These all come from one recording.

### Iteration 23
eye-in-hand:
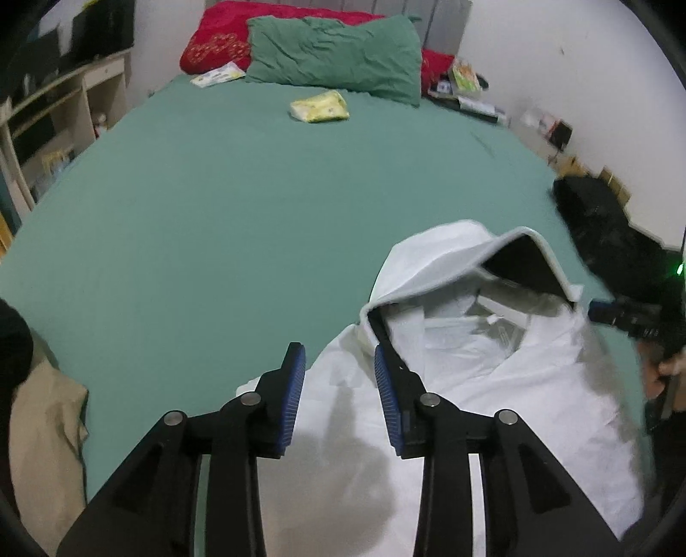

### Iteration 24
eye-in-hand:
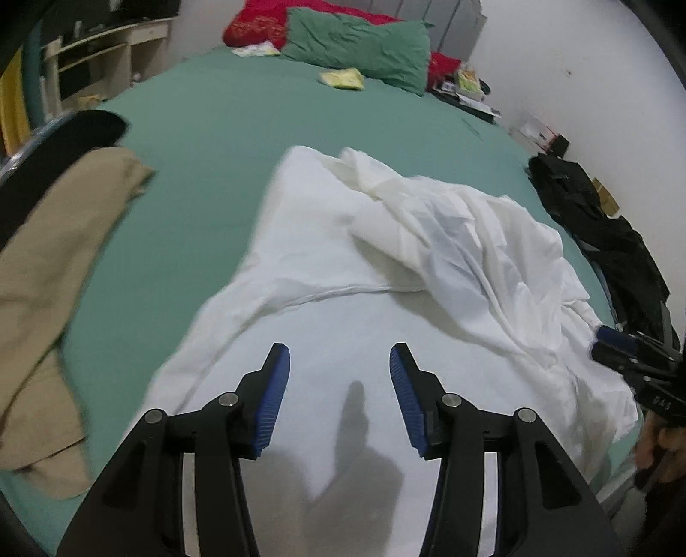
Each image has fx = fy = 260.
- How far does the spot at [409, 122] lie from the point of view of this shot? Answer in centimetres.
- approx. 51.1 cm
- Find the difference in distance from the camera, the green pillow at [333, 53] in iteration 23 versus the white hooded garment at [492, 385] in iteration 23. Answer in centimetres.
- approx. 43.0 cm
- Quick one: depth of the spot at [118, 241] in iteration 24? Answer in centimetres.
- approx. 16.6 cm
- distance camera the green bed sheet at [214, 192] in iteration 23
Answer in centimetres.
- approx. 29.3 cm
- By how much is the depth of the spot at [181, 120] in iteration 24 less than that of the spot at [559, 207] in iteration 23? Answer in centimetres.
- 17.0 cm
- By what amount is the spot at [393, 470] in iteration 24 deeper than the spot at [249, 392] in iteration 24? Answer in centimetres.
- approx. 3.8 cm
